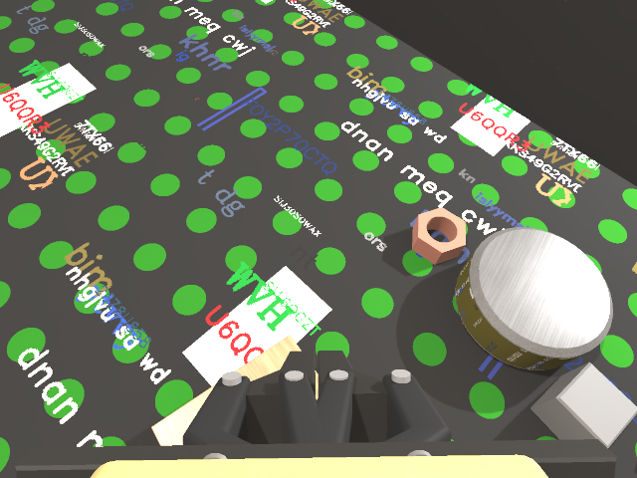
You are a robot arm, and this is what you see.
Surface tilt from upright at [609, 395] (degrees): 90
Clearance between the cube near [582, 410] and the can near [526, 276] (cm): 0.5
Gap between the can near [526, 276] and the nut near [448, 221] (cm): 0.7
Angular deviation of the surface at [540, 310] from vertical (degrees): 90
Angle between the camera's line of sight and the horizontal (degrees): 59
